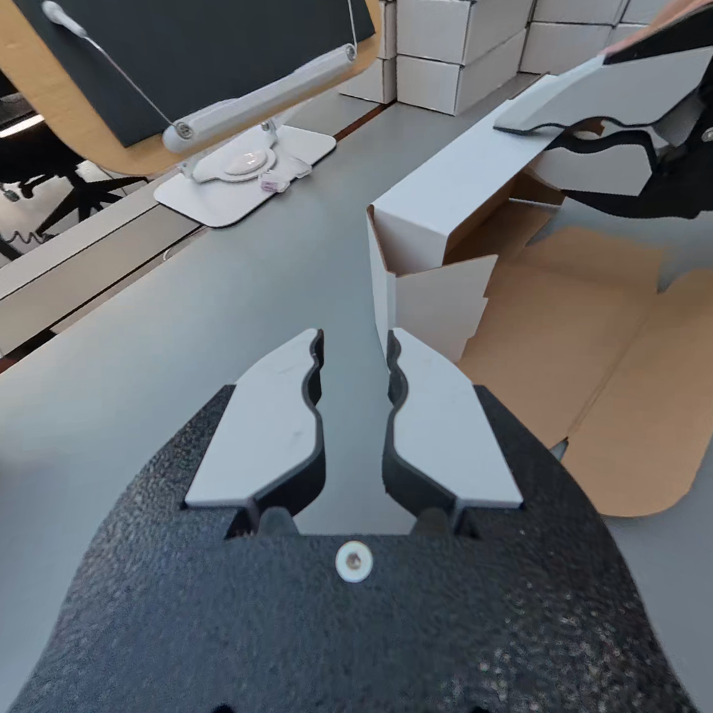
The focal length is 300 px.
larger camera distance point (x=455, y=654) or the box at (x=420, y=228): the box at (x=420, y=228)
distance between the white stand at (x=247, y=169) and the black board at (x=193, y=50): 149 millimetres
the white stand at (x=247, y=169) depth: 393 millimetres
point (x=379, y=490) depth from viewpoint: 186 millimetres
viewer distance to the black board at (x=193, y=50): 245 millimetres
